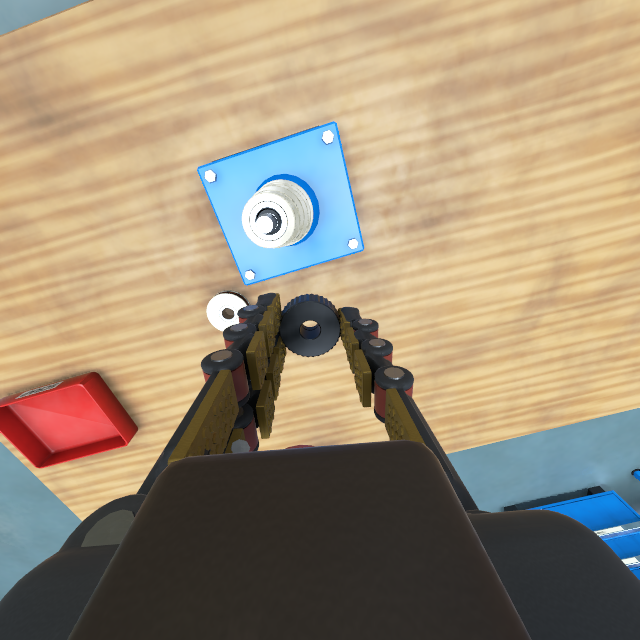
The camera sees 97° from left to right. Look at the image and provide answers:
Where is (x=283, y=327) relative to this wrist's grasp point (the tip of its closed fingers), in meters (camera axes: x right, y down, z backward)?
(-0.017, -0.005, -0.005)

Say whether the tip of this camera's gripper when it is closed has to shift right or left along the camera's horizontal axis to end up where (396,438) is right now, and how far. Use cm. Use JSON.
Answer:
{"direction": "right", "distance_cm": 3.0}

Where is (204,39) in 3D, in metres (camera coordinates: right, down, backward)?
(-0.120, -0.292, -0.291)

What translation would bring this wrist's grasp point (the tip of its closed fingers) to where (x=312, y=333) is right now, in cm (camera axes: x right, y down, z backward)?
(0.0, 0.0, -1.7)

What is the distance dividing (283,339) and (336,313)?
0.122 ft

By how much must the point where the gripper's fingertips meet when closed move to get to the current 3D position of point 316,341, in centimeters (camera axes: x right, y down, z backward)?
(0.3, 0.4, -1.0)

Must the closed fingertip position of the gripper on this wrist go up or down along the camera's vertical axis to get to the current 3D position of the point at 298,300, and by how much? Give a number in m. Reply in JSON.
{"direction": "up", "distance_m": 0.021}

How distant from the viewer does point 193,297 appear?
40.0 centimetres

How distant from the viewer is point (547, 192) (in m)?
0.37

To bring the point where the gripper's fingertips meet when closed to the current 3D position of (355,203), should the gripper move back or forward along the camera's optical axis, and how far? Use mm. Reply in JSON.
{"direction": "forward", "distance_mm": 192}

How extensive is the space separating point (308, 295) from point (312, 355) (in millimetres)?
39

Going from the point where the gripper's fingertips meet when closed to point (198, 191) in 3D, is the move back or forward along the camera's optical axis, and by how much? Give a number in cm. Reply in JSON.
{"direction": "forward", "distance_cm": 17.8}

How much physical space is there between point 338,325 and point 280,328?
0.04 meters

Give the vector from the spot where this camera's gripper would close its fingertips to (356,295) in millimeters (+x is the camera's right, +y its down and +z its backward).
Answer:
(59, -45, -241)

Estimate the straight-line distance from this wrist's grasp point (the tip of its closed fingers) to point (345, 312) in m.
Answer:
0.03

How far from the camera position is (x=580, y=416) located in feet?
1.72

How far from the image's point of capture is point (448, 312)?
427 mm

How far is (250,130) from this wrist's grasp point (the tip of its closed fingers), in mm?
287

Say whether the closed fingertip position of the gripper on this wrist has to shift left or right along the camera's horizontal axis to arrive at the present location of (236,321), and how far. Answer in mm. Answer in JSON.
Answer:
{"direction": "left", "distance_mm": 114}

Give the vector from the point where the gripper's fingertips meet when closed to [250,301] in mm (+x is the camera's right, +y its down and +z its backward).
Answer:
(-96, -36, -238)
